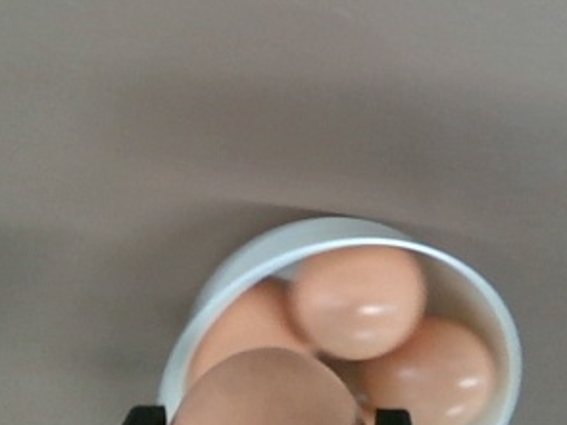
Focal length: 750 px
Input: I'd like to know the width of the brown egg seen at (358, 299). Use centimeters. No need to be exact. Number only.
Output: 4
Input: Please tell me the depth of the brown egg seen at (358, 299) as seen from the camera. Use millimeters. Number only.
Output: 236
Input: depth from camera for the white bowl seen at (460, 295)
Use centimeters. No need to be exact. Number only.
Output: 26
